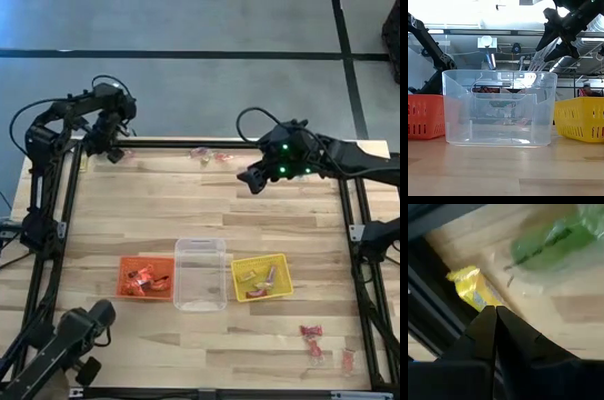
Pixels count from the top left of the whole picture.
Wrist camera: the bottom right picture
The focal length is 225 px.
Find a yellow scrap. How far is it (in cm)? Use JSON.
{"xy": [472, 287], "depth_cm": 12.5}
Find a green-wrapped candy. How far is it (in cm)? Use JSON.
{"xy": [555, 238], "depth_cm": 9.2}
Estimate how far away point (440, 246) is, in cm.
12.6
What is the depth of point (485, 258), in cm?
11.9
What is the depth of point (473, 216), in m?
0.103
